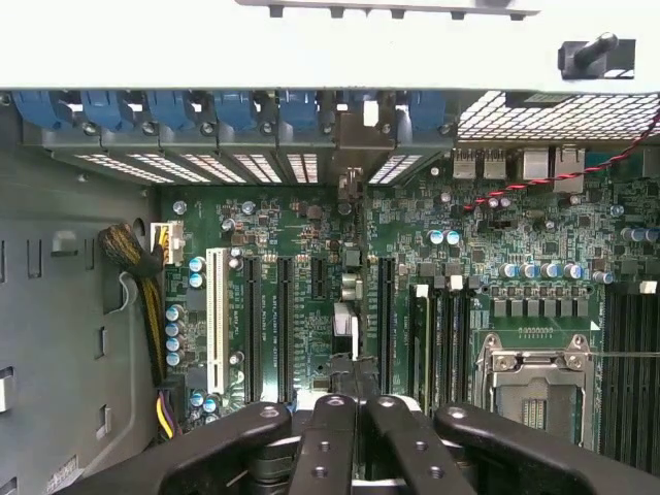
**Question:** How far is the empty CPU socket at (532,365) from where the picture was taken?
**Answer:** 10 inches

**Question:** How far is pixel (498,282) from where the picture was taken?
**Answer:** 10 inches

**Question:** How far is pixel (446,111) from where the picture was taken?
**Answer:** 5 inches

**Question:** How far is pixel (200,65) from where the picture was taken?
**Answer:** 4 inches

**Question:** How far is pixel (400,296) from where the picture was taken?
**Answer:** 10 inches

**Question:** How far is pixel (312,253) from where the picture was taken?
**Answer:** 10 inches

